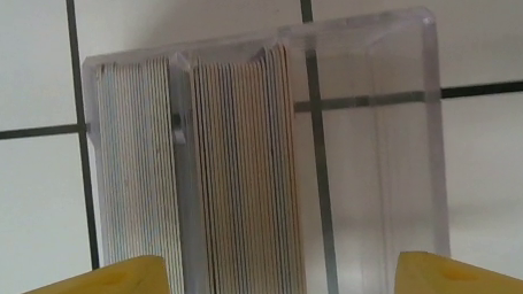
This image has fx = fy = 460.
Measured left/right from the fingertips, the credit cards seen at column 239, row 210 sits 0.9 centimeters left.
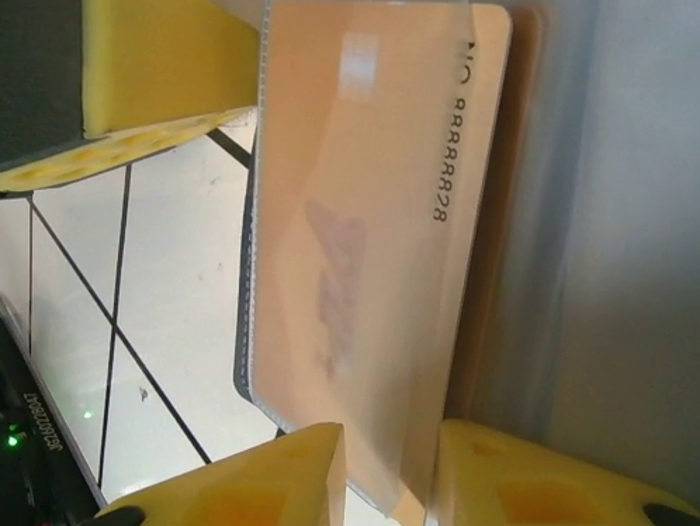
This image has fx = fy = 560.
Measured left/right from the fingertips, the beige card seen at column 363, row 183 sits 0.5 centimeters left.
